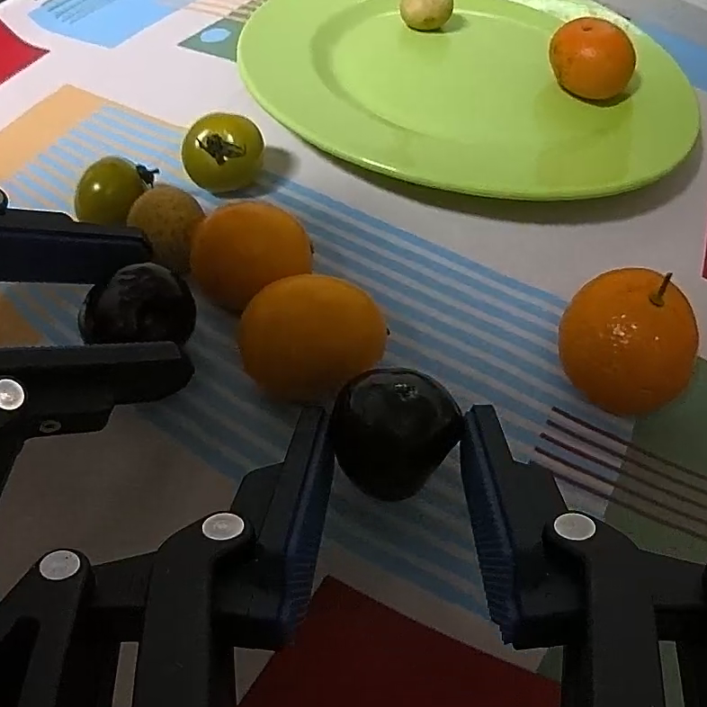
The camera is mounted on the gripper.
Prompt: In this image, is the dark plum narrower than 1.1 centimetres?
Response: No

